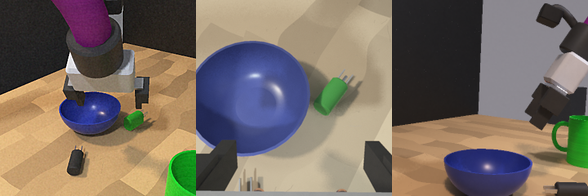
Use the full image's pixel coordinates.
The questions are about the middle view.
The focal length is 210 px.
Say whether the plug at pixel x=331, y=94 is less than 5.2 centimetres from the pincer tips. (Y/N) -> N
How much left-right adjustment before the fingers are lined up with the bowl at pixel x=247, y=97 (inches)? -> left: 2.8 inches
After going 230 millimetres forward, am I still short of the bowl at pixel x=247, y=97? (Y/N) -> N
